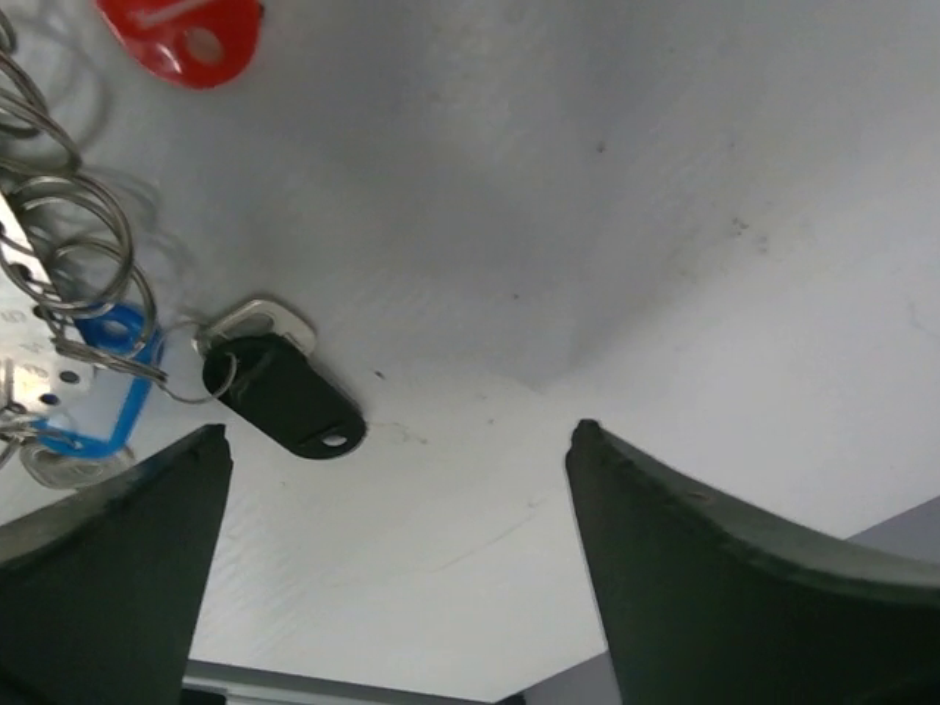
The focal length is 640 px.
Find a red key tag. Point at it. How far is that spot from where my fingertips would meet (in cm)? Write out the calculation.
Where the fingertips would meet: pixel (398, 434), depth ≈ 14.9 cm
Red key tag: pixel (193, 37), depth ≈ 9.5 cm
Forward = object depth - fingertip depth = 9.5 - 14.9 = -5.4 cm
Right of the fingertips ≈ -3.0 cm
Down from the fingertips ≈ -6.6 cm
Straight-line distance = √(forward² + right² + down²) = √((-5.4)² + (-3.0)² + (-6.6)²) = 9.0 cm
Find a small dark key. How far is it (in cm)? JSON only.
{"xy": [279, 395], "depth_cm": 15.4}
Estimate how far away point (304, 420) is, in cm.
16.2
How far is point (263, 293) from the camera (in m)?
0.138
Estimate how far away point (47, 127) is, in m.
0.105
